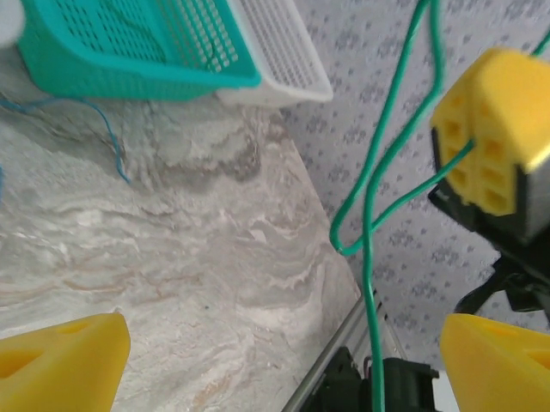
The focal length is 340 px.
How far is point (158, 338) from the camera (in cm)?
31.5
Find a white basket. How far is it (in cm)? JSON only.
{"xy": [271, 26], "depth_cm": 66.5}
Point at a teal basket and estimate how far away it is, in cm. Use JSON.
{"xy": [121, 49], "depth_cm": 40.2}
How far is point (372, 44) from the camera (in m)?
0.635
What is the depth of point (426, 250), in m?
0.667
